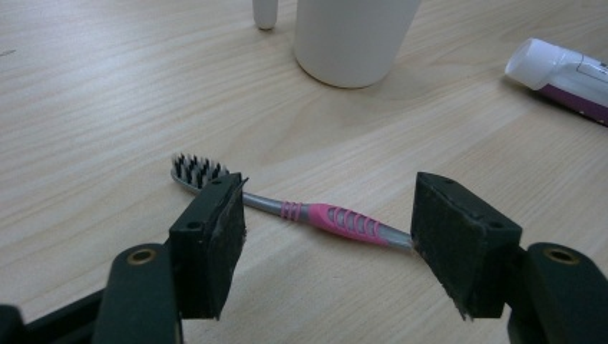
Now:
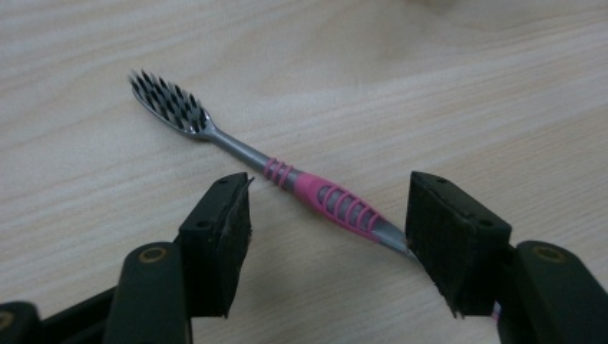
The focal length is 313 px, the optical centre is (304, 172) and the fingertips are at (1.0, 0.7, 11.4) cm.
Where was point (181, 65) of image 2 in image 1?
[204, 154]
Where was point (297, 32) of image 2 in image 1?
[280, 122]
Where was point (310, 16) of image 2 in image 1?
[286, 112]
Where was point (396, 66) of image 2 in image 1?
[355, 129]
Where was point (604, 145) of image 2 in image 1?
[518, 150]
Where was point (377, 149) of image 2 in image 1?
[362, 183]
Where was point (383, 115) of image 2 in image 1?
[357, 160]
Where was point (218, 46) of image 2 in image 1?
[227, 140]
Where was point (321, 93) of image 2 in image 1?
[308, 155]
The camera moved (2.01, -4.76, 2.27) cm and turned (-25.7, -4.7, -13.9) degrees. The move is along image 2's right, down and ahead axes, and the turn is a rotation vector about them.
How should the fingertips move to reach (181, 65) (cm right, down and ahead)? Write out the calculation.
Match in image 1: (204, 154)
Lens distortion: small
Corrected for the turn = (204, 154) rotated by (25.7, 4.7, 13.9) degrees = (245, -23)
Parallax in y = -23 - 65 = -88 px
Pixels from centre = -23 - 172 = -195 px
Depth = (focal length * move down - pixels from centre * move ahead) / parallax = (313 * (-4.76) - (-195) * 2.27) / (-88) = (-1489.88 - (-442.65)) / (-88) = -1047.23 / (-88) = 11.9 cm
Right of the camera = (x - centre x) * depth / focal length = (181 - 304) * 11.9 / 313 = -4.7 cm
Down from the camera = (y - centre y) * depth / focal length = (65 - 172) * 11.9 / 313 = -4.1 cm
Offset = (right, down, depth) - fingertips = (-4.7, -4.1, 11.9) - (1.0, 0.7, 11.4) = (-5.7, -4.8, 0.5) cm
Would closing now pinch that exact spot? no
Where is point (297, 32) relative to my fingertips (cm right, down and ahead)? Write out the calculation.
Match in image 1: (280, 122)
Lens distortion: small
Corrected for the turn = (280, 122) rotated by (25.7, 4.7, 13.9) degrees = (339, -46)
Parallax in y = -46 - 32 = -78 px
Pixels from centre = -46 - 172 = -218 px
Depth = (focal length * move down - pixels from centre * move ahead) / parallax = (313 * (-4.76) - (-218) * 2.27) / (-78) = (-1489.88 - (-494.86)) / (-78) = -995.02 / (-78) = 12.8 cm
Right of the camera = (x - centre x) * depth / focal length = (297 - 304) * 12.8 / 313 = -0.3 cm
Down from the camera = (y - centre y) * depth / focal length = (32 - 172) * 12.8 / 313 = -5.7 cm
Offset = (right, down, depth) - fingertips = (-0.3, -5.7, 12.8) - (1.0, 0.7, 11.4) = (-1.3, -6.4, 1.4) cm
Would closing now pinch that exact spot? no
